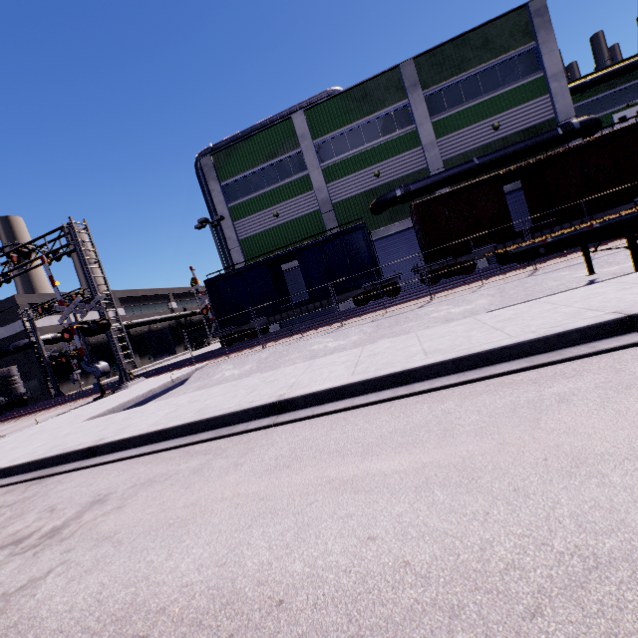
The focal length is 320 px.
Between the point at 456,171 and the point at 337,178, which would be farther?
the point at 337,178

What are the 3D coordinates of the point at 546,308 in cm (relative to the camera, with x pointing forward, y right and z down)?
(577, 412, -19)

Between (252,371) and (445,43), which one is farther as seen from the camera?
(445,43)

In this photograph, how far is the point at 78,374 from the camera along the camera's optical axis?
32062mm

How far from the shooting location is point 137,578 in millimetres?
2508

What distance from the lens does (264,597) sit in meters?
1.98

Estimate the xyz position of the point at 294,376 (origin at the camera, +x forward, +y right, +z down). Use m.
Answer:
(6.80, -0.52, 1.22)

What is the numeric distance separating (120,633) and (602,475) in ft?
10.8

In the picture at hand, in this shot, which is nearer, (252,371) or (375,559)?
(375,559)

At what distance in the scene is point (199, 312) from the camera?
189 feet

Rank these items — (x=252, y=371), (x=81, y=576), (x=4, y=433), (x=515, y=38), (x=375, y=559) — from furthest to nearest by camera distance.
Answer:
(x=515, y=38)
(x=4, y=433)
(x=252, y=371)
(x=81, y=576)
(x=375, y=559)

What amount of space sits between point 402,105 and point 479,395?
79.8 ft

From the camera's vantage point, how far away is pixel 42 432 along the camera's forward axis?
10.5 metres

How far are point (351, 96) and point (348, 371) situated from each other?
23823 millimetres

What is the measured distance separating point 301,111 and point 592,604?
90.1 ft

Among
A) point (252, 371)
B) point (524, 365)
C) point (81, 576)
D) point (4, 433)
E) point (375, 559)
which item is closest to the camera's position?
point (375, 559)

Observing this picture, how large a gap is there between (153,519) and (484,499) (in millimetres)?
3191

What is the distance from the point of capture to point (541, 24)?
64.3 ft

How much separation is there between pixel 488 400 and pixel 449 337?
2.45m

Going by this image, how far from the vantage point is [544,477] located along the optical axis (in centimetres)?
223

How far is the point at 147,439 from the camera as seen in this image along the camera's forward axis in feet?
19.5

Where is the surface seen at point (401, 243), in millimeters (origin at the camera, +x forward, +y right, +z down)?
(23375, 6026, -5515)

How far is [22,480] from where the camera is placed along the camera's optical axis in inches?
245
